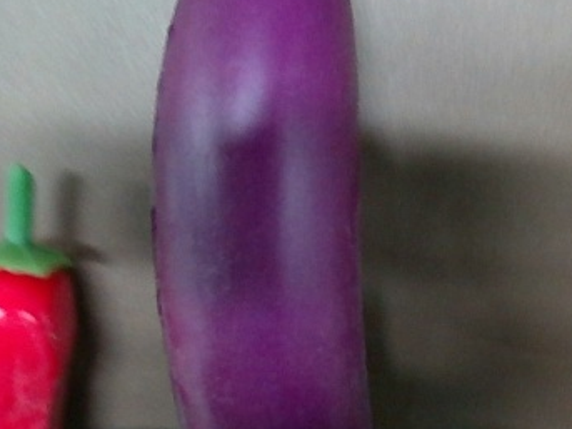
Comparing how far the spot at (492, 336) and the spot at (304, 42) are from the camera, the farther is the spot at (492, 336).
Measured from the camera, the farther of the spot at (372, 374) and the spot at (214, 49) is the spot at (372, 374).
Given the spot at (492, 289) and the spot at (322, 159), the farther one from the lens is the spot at (492, 289).
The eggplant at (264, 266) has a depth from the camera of 10 centimeters.
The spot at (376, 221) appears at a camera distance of 16 centimeters.
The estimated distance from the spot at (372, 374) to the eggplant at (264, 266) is 8 centimeters.
